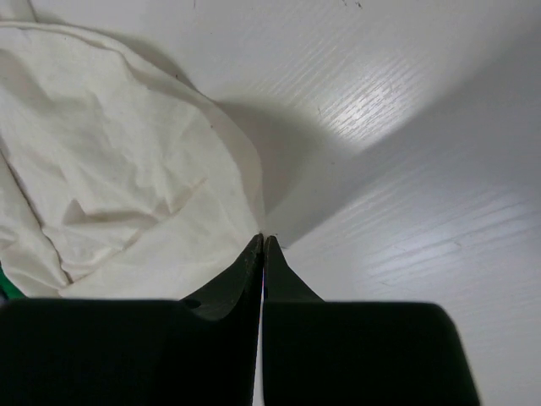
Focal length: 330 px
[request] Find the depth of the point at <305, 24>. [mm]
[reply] 165
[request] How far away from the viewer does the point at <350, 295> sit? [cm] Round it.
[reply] 22
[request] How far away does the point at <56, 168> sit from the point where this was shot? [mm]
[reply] 343
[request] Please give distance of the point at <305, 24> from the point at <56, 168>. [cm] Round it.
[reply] 31
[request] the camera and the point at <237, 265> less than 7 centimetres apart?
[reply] Nope.
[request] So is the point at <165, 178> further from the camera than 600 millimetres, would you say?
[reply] Nope.
